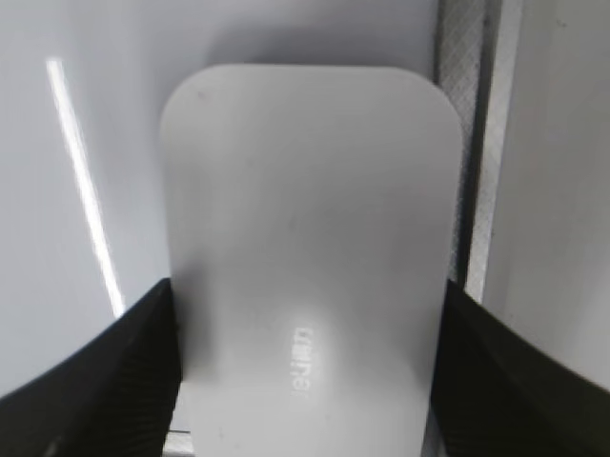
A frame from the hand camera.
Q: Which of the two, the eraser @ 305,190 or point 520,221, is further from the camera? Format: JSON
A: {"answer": "point 520,221"}
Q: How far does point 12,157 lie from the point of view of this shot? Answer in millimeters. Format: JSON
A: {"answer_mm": 135}
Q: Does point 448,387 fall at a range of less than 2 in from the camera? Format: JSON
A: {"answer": false}
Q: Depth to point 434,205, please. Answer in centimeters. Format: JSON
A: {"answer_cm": 9.5}
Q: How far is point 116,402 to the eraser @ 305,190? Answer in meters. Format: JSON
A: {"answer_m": 0.050}
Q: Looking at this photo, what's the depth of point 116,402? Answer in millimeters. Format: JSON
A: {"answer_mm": 75}
